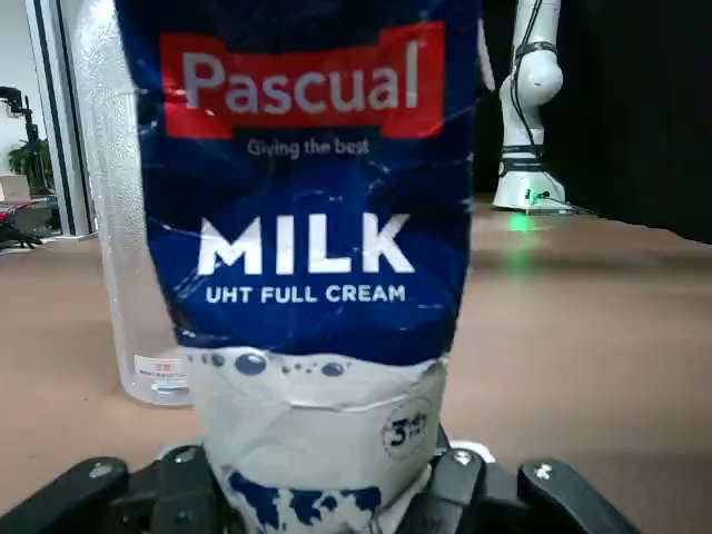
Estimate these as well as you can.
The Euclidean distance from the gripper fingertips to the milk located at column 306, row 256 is 3.8 inches.
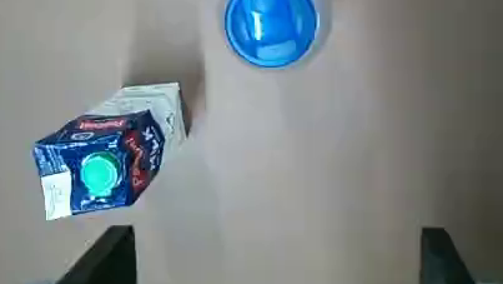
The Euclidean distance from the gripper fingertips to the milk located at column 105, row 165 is 11.5 inches.
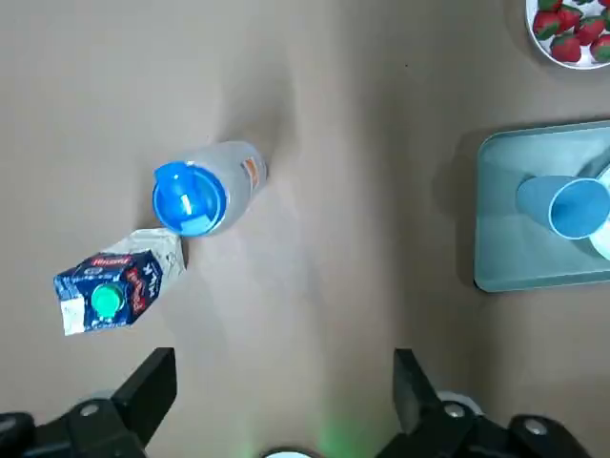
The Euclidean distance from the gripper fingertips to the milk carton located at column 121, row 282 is 12.6 inches.
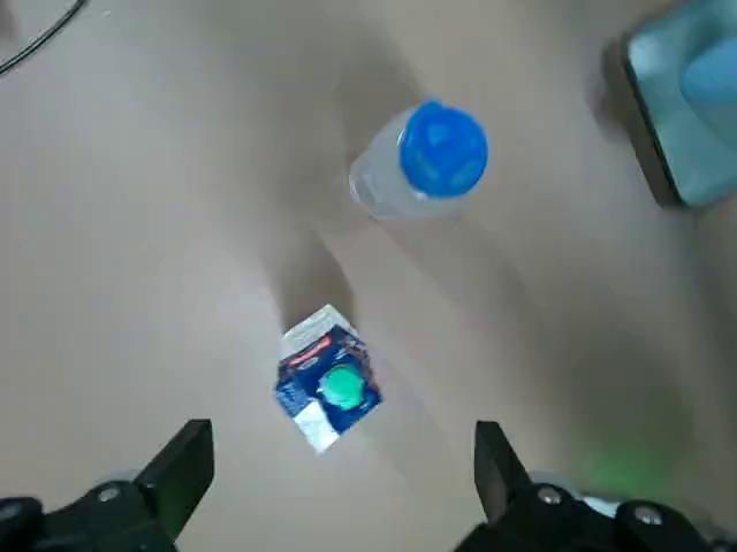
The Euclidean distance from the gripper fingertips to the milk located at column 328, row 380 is 8.6 inches.
